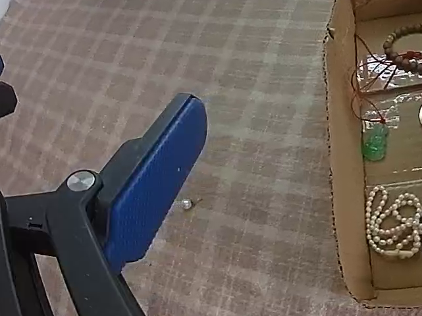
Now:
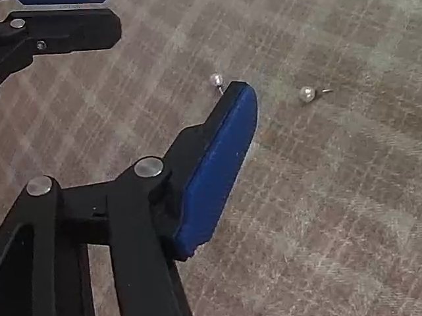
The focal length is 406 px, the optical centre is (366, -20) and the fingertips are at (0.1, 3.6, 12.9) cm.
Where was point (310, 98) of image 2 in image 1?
[188, 206]
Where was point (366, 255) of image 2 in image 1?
[244, 303]
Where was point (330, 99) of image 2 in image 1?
[202, 205]
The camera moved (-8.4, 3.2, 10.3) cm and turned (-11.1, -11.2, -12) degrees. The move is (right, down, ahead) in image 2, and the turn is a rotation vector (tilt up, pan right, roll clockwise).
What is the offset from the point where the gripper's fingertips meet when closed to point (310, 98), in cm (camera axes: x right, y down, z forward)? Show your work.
Same point in image 1: (188, 206)
Lens distortion: too large to triangulate
Depth by eye ≈ 21.9 cm
Right of the camera ≈ -3.2 cm
Down from the camera ≈ 6.6 cm
Offset = (right, down, depth) - fingertips = (-3.2, 6.6, 21.9) - (0.1, 3.6, 12.9) = (-3.3, 3.0, 9.0) cm
Between the fingers? no
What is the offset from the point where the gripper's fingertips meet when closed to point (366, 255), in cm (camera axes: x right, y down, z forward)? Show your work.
Same point in image 1: (244, 303)
Lens distortion: too large to triangulate
Depth by eye ≈ 16.8 cm
Right of the camera ≈ 0.0 cm
Down from the camera ≈ 13.6 cm
Offset = (right, down, depth) - fingertips = (0.0, 13.6, 16.8) - (0.1, 3.6, 12.9) = (-0.1, 10.0, 3.9) cm
Between the fingers? no
